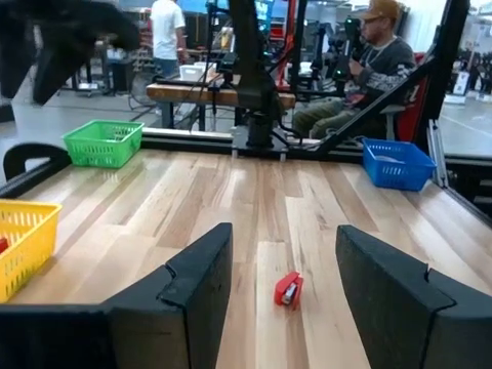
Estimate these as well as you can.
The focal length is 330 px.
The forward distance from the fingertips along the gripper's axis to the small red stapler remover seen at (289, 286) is 0.19 meters.
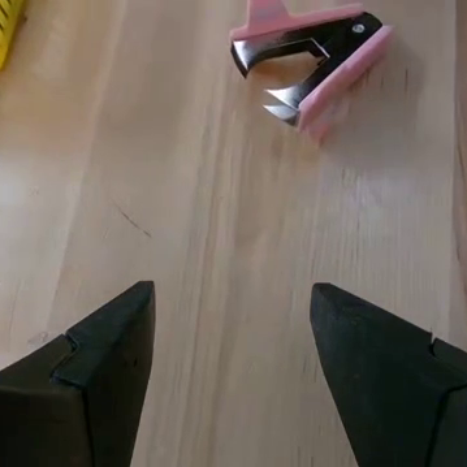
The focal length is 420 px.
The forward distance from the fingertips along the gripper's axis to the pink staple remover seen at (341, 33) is 0.07 meters.
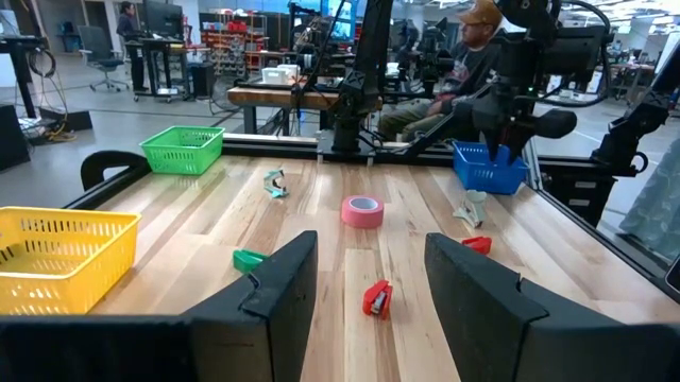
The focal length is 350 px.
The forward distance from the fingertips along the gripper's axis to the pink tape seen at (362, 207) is 0.38 meters.
